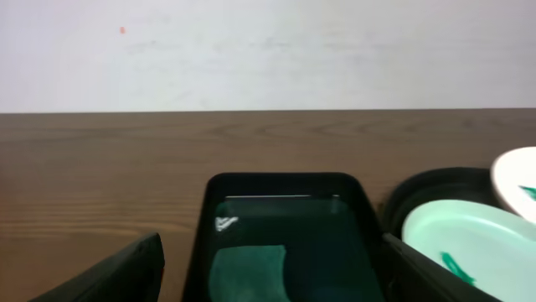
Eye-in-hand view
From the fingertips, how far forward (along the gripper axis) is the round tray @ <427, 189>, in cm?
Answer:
25.4 centimetres
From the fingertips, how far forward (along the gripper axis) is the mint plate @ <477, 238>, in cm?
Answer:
16.3 centimetres
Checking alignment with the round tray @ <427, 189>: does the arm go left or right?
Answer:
right
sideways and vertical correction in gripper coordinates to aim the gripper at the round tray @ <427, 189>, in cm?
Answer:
22.4 centimetres right, 14.7 centimetres down
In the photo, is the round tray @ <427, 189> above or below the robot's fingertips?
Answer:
above
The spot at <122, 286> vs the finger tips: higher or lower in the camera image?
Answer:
lower
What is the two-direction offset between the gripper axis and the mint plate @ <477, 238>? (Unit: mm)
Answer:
237 millimetres right, 153 millimetres down
